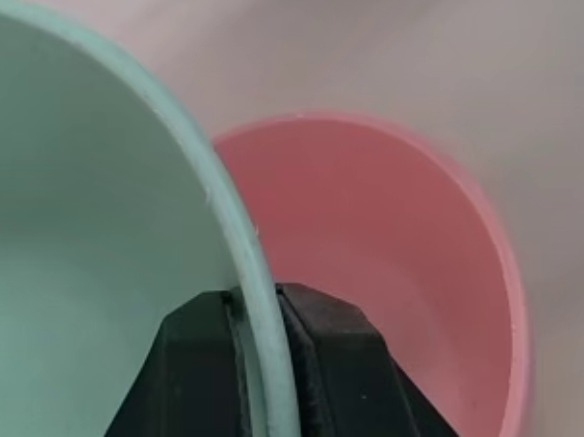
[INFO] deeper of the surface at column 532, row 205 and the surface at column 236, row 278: The surface at column 532, row 205
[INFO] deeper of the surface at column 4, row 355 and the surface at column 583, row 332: The surface at column 583, row 332
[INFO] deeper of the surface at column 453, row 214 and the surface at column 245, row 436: The surface at column 453, row 214
